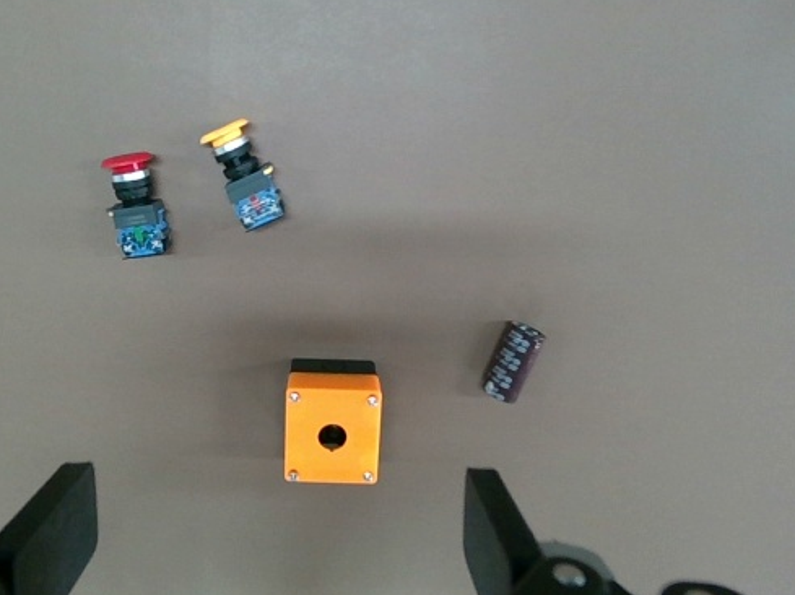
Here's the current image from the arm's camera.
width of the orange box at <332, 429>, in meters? approx. 0.070 meters
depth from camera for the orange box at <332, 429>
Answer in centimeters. approx. 49.4 centimeters
